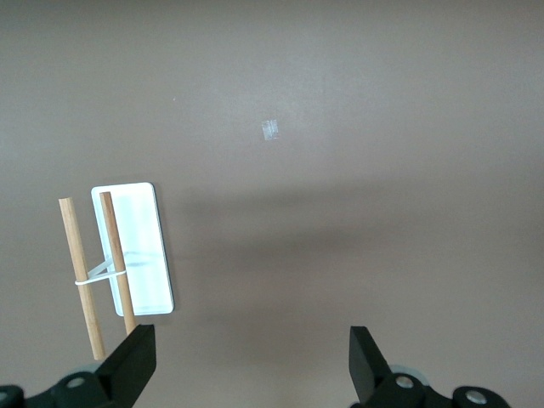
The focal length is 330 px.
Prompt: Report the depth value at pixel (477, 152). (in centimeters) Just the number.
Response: 52.7

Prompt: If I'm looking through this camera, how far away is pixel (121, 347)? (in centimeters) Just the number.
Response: 12.6

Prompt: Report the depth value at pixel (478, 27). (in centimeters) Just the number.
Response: 48.9

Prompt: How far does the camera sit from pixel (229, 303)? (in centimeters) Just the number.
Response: 59.7

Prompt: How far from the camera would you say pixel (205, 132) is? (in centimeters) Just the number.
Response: 53.6

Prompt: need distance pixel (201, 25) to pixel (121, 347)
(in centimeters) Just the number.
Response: 50.6

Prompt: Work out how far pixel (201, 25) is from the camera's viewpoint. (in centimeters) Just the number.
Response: 50.2

